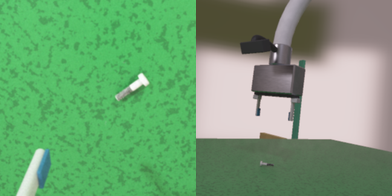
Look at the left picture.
<question>Along the gripper's pointing direction, how far is the fingertip plane from the bolt @ (133, 87)?</question>
<answer>101 mm</answer>
